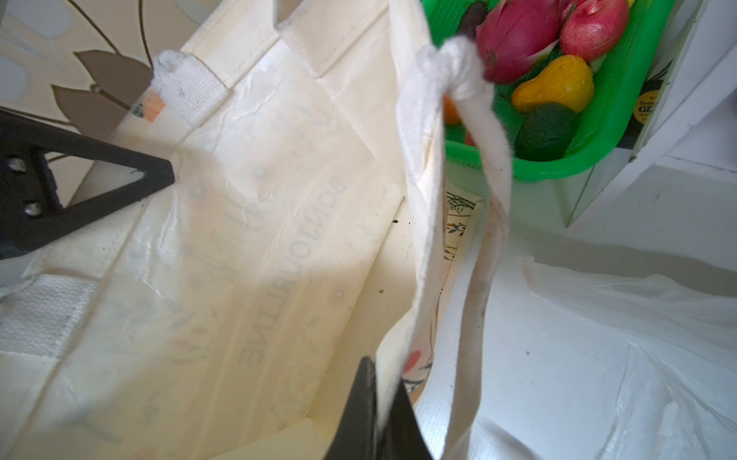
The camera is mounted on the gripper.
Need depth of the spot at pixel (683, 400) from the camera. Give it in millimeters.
Around 234 mm
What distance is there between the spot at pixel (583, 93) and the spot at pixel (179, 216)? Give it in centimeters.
Around 41.1 cm
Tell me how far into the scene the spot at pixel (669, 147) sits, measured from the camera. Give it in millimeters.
Around 149 mm
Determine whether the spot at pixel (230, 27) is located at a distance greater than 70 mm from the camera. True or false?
True
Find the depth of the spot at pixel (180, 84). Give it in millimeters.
Around 156 mm
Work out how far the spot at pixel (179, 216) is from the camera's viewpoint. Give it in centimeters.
Around 18.3 cm
